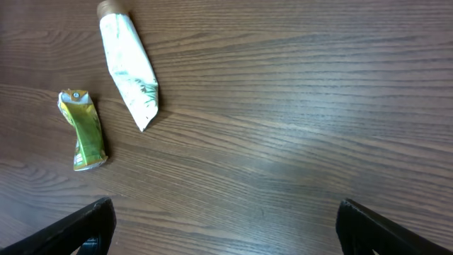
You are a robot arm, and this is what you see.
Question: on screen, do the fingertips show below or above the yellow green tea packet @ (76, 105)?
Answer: below

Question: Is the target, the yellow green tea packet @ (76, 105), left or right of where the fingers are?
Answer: left

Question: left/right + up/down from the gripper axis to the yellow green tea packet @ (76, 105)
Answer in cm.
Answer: left by 24.6, down by 5.4

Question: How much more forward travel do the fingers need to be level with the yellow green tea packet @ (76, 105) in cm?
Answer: 28.2

